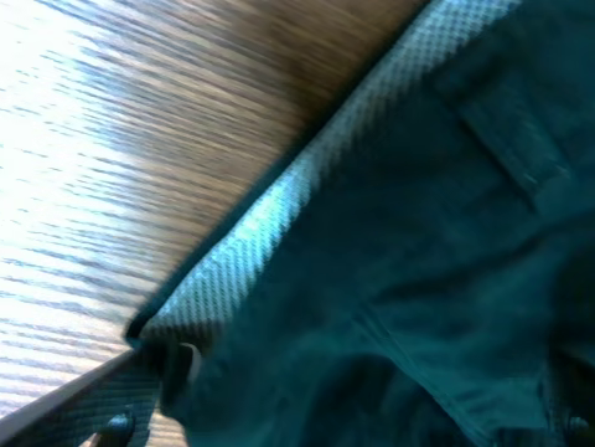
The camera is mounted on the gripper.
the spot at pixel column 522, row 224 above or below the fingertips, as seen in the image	Above.
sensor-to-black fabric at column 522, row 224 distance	4.2 inches.
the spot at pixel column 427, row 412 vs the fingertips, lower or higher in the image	Lower.
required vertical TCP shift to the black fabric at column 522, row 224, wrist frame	Up 1.0 inches.
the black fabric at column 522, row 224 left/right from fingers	Right 1.8 inches.
